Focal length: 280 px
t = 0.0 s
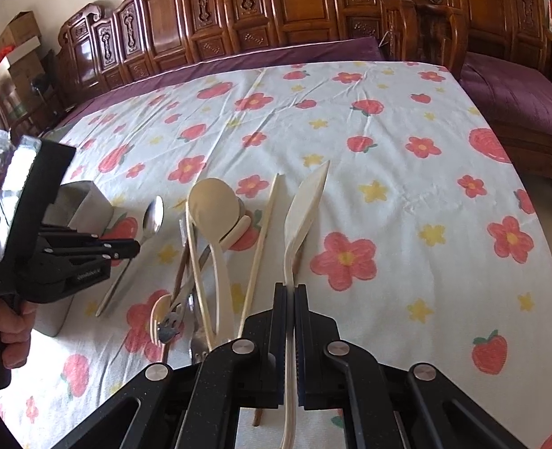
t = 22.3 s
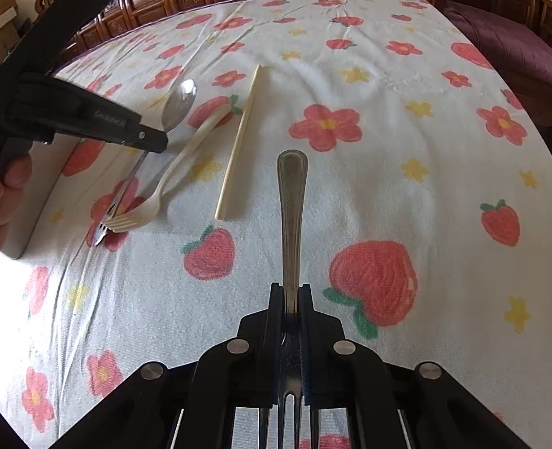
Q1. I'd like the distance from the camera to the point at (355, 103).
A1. 212 mm

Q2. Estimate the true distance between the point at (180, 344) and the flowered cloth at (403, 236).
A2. 142 mm

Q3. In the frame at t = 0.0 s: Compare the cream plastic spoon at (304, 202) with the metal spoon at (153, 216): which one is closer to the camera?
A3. the cream plastic spoon

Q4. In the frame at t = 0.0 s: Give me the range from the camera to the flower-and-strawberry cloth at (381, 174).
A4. 280 mm

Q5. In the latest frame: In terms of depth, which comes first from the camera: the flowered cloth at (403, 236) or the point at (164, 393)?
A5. the point at (164, 393)

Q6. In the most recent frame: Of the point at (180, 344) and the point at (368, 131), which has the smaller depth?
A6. the point at (180, 344)

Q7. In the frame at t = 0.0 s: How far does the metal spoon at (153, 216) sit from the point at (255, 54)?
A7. 1005 mm

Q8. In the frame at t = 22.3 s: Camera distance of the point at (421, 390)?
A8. 57 mm

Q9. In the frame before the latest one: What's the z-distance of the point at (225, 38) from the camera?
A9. 1057 mm

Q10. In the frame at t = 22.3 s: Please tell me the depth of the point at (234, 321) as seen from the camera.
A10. 141 mm

